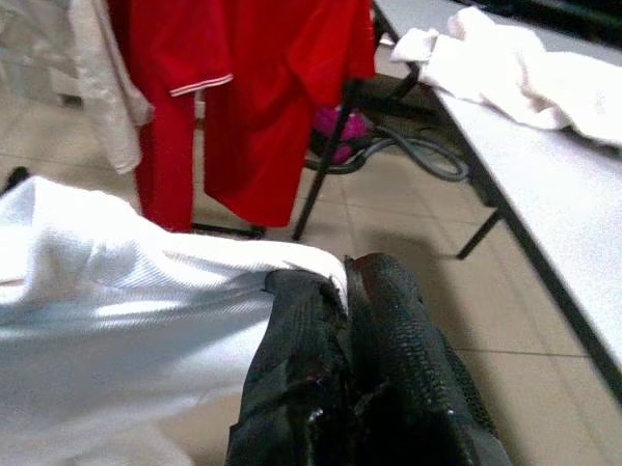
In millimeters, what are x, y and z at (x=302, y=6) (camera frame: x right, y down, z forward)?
(-13, -346, 634)

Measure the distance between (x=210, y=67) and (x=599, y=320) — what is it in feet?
1.886

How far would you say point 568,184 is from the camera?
39.5cm

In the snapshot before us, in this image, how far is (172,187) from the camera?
0.827 metres

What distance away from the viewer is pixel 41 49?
648mm

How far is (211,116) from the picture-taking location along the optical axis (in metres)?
0.767

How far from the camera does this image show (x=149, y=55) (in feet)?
2.174

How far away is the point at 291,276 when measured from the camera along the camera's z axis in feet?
0.278

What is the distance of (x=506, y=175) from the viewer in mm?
374

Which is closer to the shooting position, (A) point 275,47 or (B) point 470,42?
(B) point 470,42

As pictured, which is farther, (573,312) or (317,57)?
(317,57)

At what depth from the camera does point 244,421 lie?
0.196 ft

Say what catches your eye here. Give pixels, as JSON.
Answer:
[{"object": "white shirt", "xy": [100, 333]}]

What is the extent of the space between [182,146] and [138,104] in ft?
0.336

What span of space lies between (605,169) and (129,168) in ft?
2.382

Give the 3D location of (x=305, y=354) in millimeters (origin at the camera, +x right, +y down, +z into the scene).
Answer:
(-1, 18, 60)

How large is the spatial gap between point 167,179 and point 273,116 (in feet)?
0.798
